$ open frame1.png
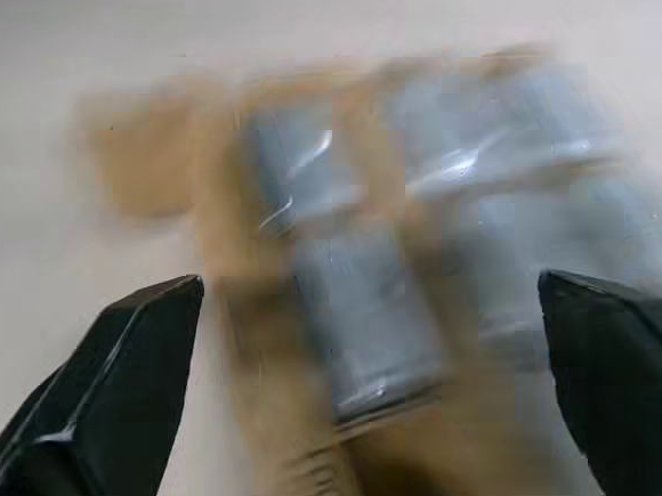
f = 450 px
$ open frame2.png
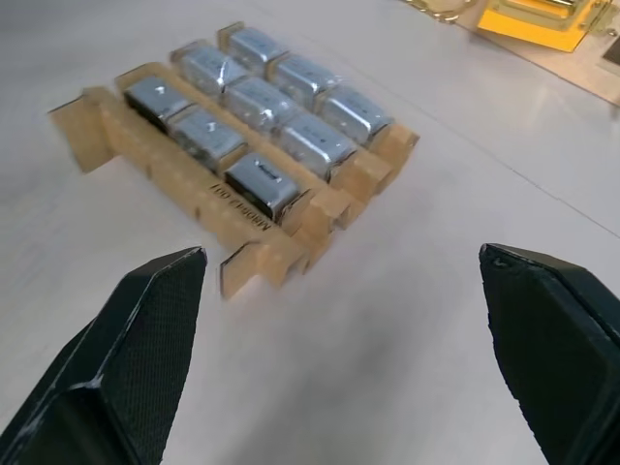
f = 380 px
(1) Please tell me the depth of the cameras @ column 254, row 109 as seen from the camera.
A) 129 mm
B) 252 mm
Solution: B)
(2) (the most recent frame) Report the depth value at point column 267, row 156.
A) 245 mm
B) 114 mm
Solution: A)
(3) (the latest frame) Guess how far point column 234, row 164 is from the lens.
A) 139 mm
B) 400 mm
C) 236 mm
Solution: C)
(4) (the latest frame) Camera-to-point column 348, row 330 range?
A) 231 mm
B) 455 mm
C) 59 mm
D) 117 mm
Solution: A)
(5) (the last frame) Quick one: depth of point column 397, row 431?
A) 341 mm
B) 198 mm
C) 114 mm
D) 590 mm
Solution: B)
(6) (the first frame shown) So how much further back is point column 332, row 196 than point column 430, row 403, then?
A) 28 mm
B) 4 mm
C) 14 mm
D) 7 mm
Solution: A)
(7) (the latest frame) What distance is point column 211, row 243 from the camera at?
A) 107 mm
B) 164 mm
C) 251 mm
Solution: C)
